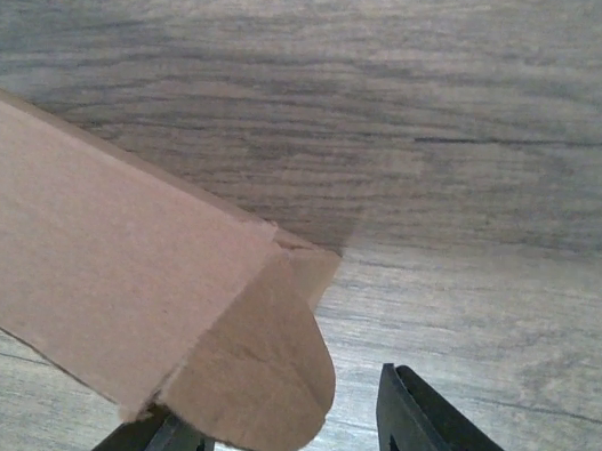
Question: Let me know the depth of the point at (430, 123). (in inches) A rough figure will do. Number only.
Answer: 7

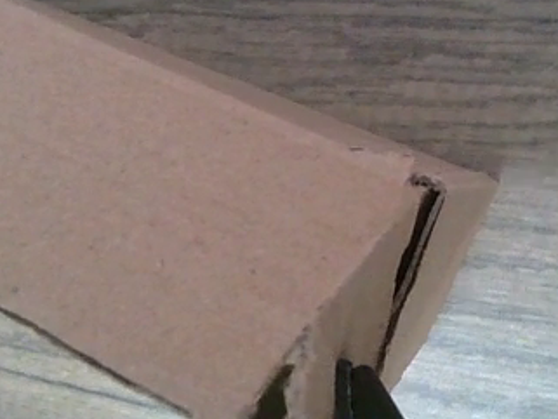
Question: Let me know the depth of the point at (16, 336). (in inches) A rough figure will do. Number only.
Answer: 10

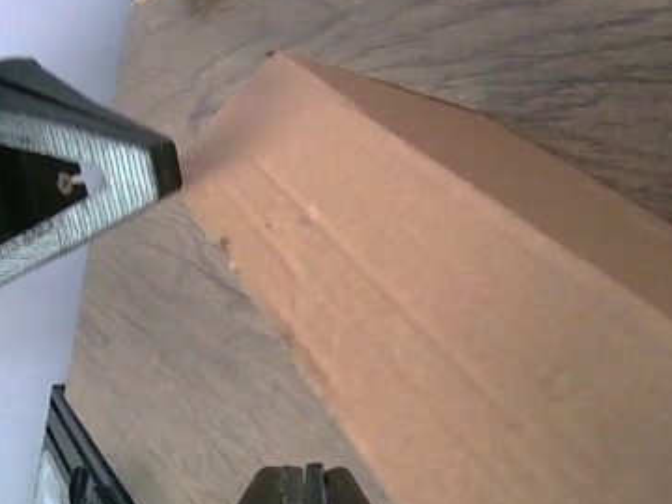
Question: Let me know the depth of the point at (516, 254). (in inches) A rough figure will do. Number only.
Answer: 5

